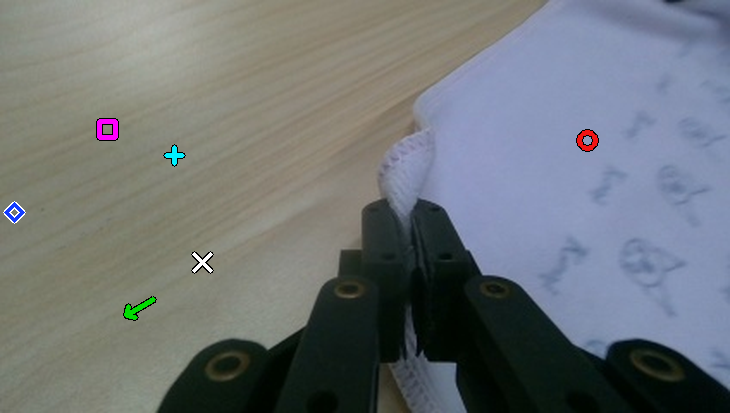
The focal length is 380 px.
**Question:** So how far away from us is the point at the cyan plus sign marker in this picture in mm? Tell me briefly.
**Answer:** It's about 131 mm away.

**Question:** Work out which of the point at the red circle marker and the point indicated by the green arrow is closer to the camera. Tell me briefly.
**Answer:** The point indicated by the green arrow is closest.

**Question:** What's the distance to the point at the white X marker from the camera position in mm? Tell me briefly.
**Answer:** Roughly 115 mm.

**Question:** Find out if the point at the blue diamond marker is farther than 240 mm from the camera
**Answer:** No

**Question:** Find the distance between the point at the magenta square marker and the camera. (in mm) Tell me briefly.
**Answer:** 129 mm from the camera.

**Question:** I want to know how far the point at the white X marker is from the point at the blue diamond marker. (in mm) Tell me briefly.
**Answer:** Estimated: 56 mm.

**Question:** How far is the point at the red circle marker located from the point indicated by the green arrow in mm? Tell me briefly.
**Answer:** 201 mm

